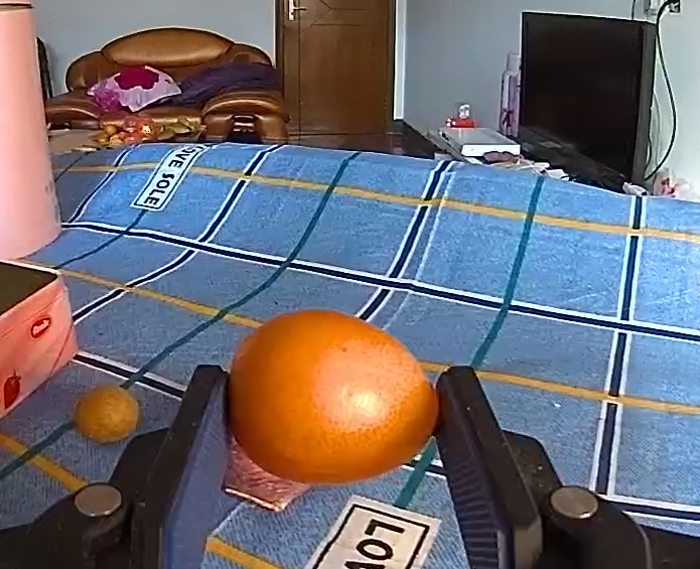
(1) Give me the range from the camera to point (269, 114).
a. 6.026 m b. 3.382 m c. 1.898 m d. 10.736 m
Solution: b. 3.382 m
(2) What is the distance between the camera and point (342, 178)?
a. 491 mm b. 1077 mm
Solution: a. 491 mm
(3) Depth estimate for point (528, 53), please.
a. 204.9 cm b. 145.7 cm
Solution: a. 204.9 cm
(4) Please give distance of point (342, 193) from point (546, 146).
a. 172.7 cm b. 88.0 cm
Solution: a. 172.7 cm
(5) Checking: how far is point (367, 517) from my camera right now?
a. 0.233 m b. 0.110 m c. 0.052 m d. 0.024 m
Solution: a. 0.233 m
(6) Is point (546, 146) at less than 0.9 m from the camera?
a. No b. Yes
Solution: a. No
